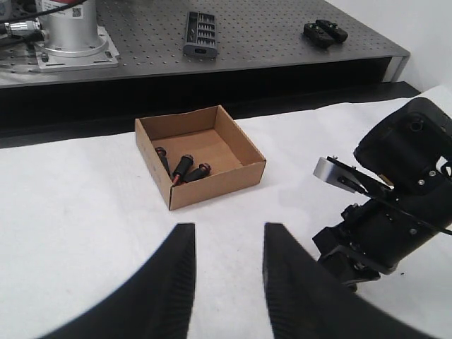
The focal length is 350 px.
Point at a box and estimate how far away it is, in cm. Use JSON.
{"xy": [212, 180], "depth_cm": 46.7}
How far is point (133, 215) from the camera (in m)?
0.454
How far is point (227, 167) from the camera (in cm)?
54.8
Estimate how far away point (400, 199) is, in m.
0.317
